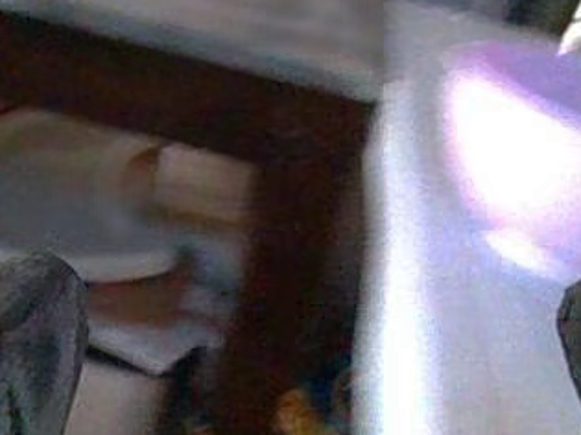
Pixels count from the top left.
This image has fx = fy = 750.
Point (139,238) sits 99.1cm from the camera.
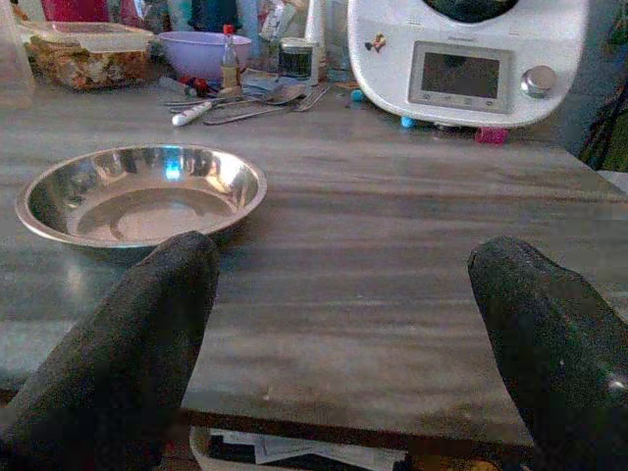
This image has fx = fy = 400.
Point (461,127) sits 49.4cm from the camera.
